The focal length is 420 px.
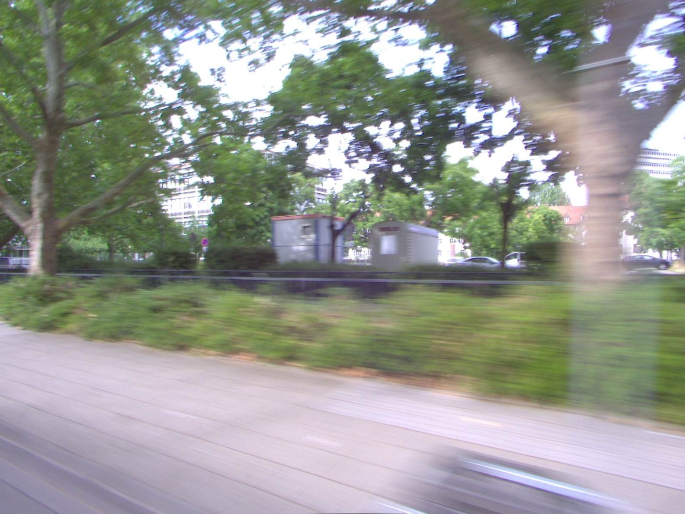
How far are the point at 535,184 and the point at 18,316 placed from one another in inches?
607

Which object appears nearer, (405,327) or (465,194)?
(405,327)

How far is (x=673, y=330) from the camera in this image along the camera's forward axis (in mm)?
3232

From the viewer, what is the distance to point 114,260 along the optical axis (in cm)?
2322

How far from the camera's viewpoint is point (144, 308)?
281 inches

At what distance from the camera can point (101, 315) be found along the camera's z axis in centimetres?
768

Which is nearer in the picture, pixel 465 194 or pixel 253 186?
pixel 253 186

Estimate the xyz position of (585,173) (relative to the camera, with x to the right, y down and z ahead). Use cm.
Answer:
(237, -78, 402)

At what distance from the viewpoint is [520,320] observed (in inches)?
147

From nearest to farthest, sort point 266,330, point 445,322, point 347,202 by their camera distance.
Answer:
point 445,322 → point 266,330 → point 347,202

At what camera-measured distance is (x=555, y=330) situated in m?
3.80

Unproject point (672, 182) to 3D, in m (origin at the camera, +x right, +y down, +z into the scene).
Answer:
(15.22, -3.31, 18.88)

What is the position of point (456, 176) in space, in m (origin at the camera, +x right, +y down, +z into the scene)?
(6.55, -4.42, 23.88)

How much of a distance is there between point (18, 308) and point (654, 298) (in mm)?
11254

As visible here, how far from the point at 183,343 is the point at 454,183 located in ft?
75.3

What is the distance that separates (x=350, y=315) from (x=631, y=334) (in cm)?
310

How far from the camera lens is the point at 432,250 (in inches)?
816

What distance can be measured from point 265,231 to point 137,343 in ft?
94.6

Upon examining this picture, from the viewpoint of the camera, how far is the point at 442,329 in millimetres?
4474

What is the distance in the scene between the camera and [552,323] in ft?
12.6

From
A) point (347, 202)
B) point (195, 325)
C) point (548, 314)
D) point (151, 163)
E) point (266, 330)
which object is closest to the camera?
point (548, 314)

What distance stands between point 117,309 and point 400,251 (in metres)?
13.3

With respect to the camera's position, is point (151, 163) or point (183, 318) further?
point (151, 163)
